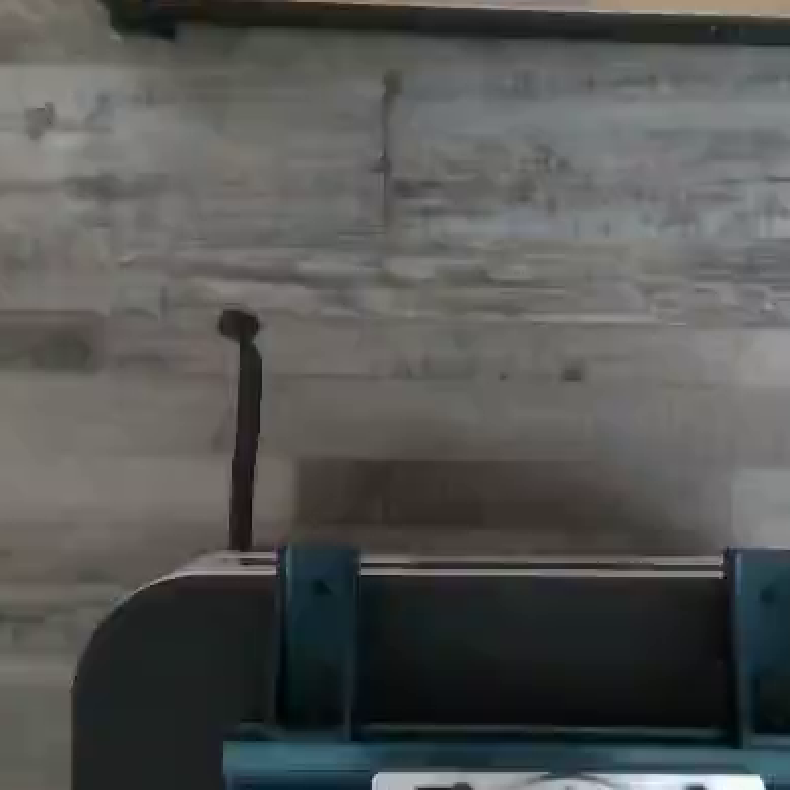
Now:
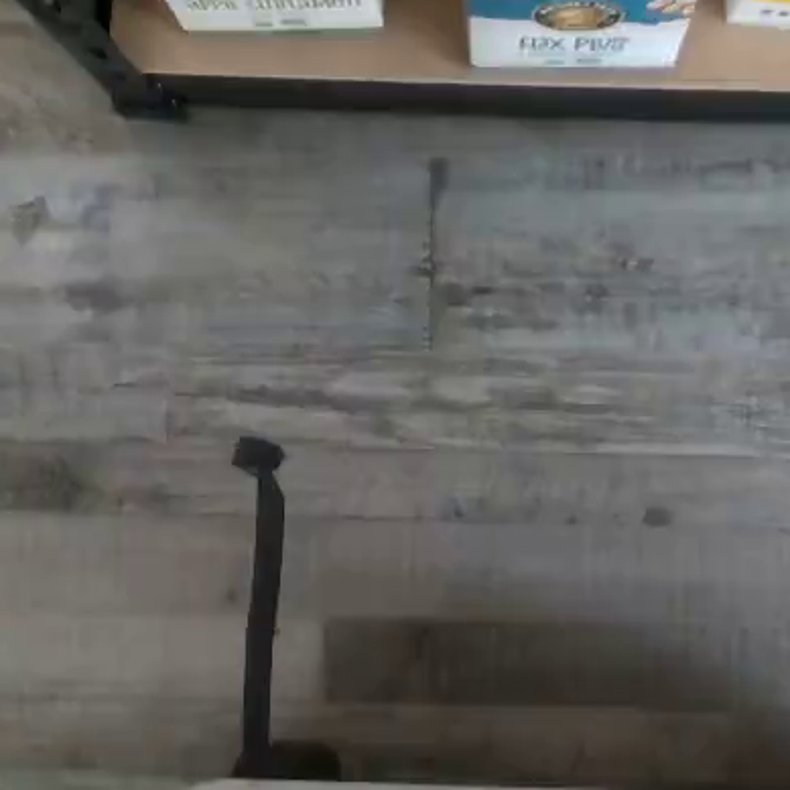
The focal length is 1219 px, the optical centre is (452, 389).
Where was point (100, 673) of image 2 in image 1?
[109, 504]
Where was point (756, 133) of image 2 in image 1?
[658, 51]
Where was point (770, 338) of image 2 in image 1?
[667, 225]
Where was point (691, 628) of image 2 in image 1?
[599, 464]
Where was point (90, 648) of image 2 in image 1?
[100, 484]
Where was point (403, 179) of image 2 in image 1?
[361, 89]
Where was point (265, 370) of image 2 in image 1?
[244, 252]
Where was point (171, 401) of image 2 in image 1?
[165, 277]
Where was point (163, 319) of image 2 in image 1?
[157, 208]
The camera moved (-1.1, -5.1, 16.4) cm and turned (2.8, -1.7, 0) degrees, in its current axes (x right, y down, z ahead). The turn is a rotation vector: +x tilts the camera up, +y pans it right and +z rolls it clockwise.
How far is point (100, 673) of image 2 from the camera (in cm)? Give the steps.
Same point in image 1: (109, 504)
Lens distortion: small
With the camera's turn undone = (109, 504) rotated by (-2.8, 1.7, 0) degrees = (146, 563)
Shift in y = 563 - 673 = -110 px
Pixels from centre = 563 - 389 = 174 px
Depth = (focal length × move down - pixels from centre × move ahead) / shift = (1219 × (-5.1) - 174 × 16.4) / (-110) = (-6216.9 - 2853.6) / (-110) = -9070.5 / (-110) = 82.5 cm
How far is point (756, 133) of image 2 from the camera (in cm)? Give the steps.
Same point in image 1: (658, 51)
Lens distortion: small
With the camera's turn undone = (658, 51) rotated by (-2.8, 1.7, 0) degrees = (693, 113)
Shift in x = 693 - 756 = -63 px
Pixels from centre = 693 - 452 = 241 px
Depth = (focal length × move right - pixels from centre × move ahead) / shift = (1219 × (-1.1) - 241 × 16.4) / (-63) = (-1340.9 - 3952.4) / (-63) = -5293.3 / (-63) = 84.0 cm
